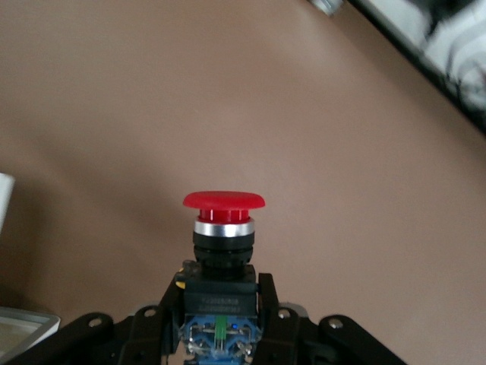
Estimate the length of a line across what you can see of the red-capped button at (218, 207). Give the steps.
True span ~ 3.5 cm
Opposite edges: (189, 207), (261, 207)
Apparent span = 261 - 189 = 72 px
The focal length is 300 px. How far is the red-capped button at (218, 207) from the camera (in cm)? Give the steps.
Distance from the camera = focal length * true span / apparent span = 300 * 3.5 / 72 = 14.6 cm
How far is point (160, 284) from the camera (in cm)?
40.5
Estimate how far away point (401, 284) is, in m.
0.43
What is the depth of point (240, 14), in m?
0.42
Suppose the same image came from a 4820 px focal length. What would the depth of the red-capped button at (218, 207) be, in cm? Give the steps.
Distance from the camera = focal length * true span / apparent span = 4820 * 3.5 / 72 = 234.3 cm
